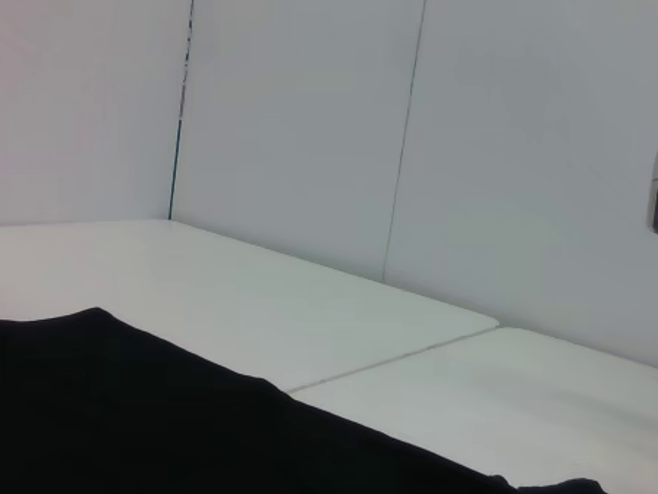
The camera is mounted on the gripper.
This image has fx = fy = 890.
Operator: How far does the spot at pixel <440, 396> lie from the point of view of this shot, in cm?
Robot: 75.3
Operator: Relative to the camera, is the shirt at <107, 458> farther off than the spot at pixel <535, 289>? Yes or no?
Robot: no
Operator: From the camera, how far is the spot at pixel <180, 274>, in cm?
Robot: 102.1
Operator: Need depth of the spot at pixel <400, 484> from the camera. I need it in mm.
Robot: 561
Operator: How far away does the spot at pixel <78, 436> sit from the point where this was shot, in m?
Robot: 0.572
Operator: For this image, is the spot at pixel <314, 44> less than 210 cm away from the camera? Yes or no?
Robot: yes
